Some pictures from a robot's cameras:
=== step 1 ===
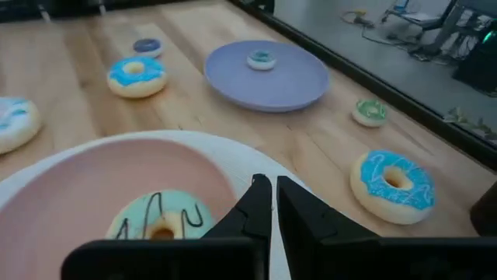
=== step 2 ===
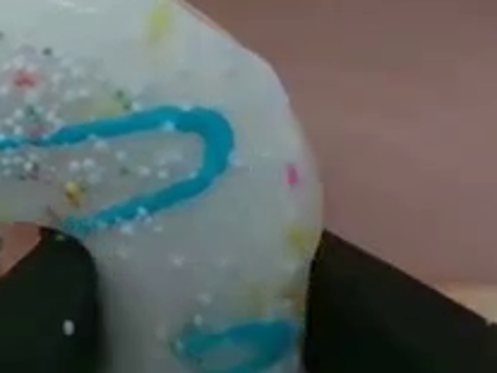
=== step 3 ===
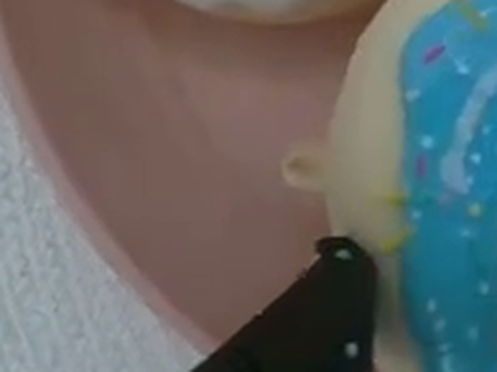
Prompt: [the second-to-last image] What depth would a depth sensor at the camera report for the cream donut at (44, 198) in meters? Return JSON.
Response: {"answer_m": 0.088}

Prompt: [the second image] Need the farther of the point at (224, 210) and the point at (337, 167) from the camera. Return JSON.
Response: {"answer": "point at (337, 167)"}

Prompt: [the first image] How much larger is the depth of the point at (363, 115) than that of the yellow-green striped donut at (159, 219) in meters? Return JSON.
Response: {"answer_m": 0.148}

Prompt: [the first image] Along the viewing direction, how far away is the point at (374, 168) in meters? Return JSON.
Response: {"answer_m": 0.263}

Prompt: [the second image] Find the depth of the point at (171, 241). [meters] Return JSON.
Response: {"answer_m": 0.091}

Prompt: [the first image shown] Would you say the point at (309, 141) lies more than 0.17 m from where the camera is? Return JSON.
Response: {"answer": true}

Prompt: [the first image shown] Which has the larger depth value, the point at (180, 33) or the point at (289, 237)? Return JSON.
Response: {"answer": "point at (180, 33)"}

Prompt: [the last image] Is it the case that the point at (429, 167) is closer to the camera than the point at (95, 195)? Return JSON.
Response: {"answer": true}

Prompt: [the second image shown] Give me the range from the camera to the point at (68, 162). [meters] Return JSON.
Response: {"answer_m": 0.087}

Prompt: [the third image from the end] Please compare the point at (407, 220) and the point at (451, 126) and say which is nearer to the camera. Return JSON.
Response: {"answer": "point at (407, 220)"}

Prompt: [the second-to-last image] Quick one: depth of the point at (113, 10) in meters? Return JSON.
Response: {"answer_m": 0.084}

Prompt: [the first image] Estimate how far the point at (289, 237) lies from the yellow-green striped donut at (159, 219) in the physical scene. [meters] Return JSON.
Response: {"answer_m": 0.160}

